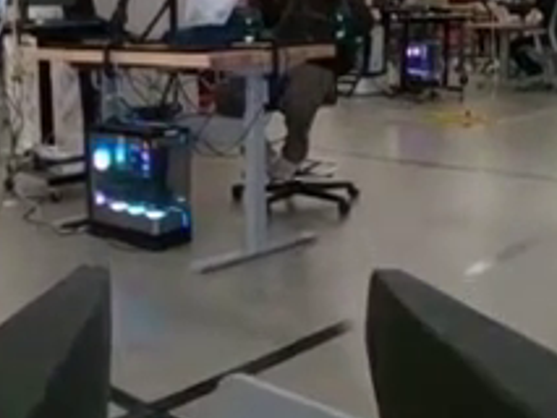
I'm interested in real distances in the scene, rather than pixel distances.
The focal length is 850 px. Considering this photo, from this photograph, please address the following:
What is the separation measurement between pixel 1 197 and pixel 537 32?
369.2cm

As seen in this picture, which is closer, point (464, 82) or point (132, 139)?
point (132, 139)

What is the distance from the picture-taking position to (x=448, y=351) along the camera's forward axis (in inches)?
3.42

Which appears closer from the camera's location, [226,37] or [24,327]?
[24,327]

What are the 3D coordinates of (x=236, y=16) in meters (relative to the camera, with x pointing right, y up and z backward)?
(-0.180, 0.792, -3.470)

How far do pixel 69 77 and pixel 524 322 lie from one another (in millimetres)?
2767

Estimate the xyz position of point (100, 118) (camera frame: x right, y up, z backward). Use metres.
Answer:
(-0.825, 0.417, -3.840)

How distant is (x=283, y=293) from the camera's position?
315.9 cm

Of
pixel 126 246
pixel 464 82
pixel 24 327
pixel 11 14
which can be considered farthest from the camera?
pixel 464 82

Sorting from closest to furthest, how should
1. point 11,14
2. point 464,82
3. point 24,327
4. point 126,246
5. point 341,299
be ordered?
point 24,327 < point 341,299 < point 126,246 < point 11,14 < point 464,82

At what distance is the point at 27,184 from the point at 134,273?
4.909ft

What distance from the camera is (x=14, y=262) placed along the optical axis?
340.9cm

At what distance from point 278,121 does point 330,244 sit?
0.61m

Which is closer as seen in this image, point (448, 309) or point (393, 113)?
point (448, 309)

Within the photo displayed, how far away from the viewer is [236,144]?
3.66 m

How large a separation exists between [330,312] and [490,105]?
3.83m

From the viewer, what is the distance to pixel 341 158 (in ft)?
17.12

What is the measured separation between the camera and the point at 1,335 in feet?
0.26

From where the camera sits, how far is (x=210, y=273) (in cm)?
337.6

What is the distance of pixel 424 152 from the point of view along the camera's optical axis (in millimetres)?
5408

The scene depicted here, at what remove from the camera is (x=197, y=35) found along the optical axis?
11.414 ft

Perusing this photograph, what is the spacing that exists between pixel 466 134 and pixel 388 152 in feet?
2.49

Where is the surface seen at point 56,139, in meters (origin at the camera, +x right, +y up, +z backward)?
(-1.269, 0.395, -4.713)
